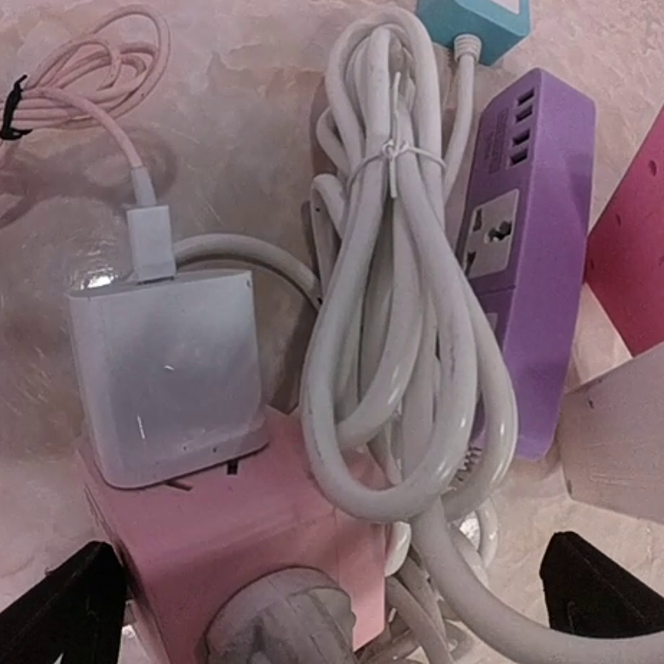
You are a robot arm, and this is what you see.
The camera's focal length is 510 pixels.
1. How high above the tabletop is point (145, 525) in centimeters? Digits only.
7.8
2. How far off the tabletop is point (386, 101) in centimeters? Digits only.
5.9
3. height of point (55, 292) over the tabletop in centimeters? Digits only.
0.0
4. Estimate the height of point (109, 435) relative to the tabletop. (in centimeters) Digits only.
7.0
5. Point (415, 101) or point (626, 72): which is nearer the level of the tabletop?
point (626, 72)
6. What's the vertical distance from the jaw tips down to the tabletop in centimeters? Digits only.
8.9
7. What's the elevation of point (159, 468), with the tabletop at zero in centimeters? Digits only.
6.8
